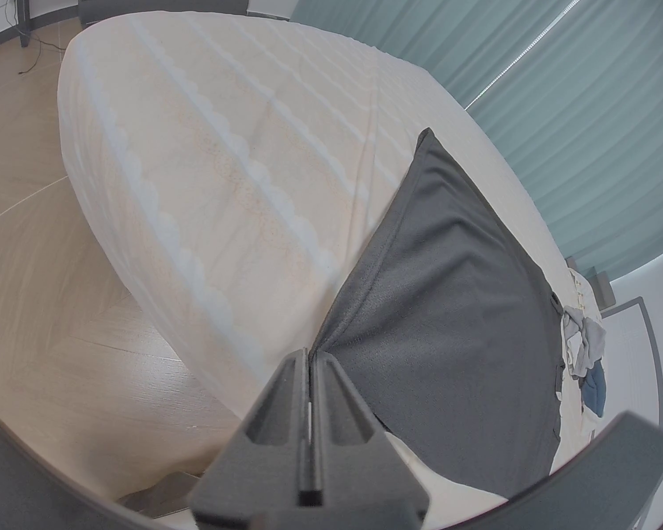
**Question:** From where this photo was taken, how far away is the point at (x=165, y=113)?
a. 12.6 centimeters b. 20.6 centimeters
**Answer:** a

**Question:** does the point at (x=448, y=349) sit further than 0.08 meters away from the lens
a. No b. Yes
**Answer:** b

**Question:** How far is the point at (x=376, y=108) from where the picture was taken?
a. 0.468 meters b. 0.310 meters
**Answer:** b

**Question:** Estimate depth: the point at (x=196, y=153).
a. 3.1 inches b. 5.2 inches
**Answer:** b

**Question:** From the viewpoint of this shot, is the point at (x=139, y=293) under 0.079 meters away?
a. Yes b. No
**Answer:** b

